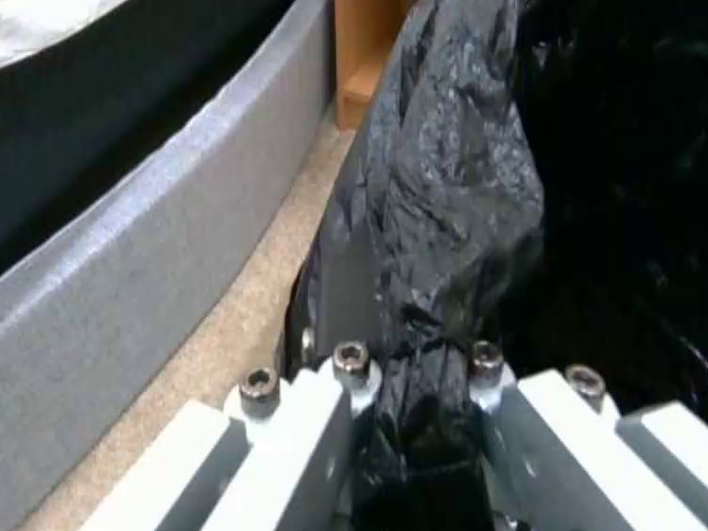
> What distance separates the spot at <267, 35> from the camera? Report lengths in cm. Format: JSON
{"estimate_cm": 67.2}
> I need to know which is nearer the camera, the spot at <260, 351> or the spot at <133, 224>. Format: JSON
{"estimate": "spot at <133, 224>"}
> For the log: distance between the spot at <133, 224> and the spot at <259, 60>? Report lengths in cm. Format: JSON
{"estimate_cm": 26.8}
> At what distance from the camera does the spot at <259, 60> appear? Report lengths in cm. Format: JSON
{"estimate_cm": 63.1}
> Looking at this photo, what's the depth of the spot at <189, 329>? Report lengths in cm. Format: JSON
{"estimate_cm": 59.7}
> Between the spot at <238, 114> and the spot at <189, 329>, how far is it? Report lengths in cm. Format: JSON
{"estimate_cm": 21.9}
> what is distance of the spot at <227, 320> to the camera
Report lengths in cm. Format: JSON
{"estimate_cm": 62.0}
